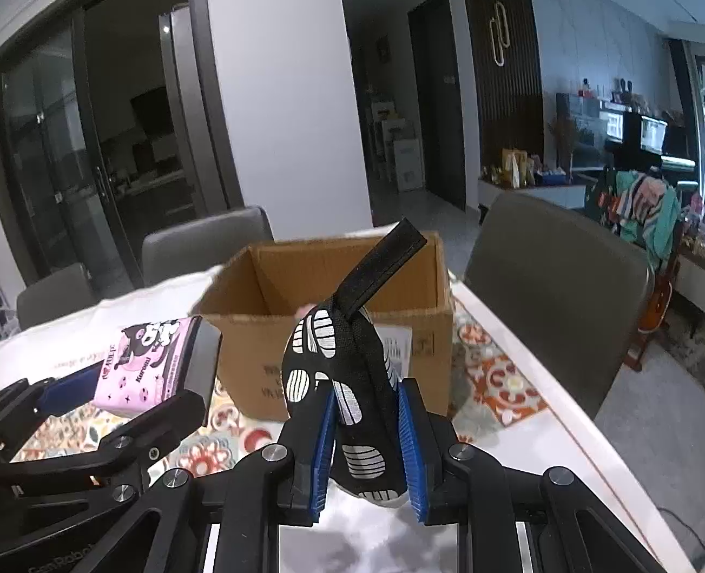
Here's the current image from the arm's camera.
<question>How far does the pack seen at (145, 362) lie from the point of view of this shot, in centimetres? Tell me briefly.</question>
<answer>The distance from the camera to the pack seen at (145, 362) is 13.6cm.</answer>
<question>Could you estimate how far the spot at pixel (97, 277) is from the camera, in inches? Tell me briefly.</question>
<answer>The spot at pixel (97, 277) is at a depth of 65.6in.</answer>
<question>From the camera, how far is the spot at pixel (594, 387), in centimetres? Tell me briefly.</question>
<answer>The camera is separated from the spot at pixel (594, 387) by 32.4cm.</answer>
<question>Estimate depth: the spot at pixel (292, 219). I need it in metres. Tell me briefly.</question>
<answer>Along the camera's viewing axis, the spot at pixel (292, 219) is 1.553m out.</answer>
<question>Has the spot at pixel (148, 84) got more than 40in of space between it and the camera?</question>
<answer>yep</answer>
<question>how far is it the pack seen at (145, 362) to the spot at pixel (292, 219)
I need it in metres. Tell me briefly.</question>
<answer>The distance from the pack seen at (145, 362) to the spot at pixel (292, 219) is 1.471m.</answer>
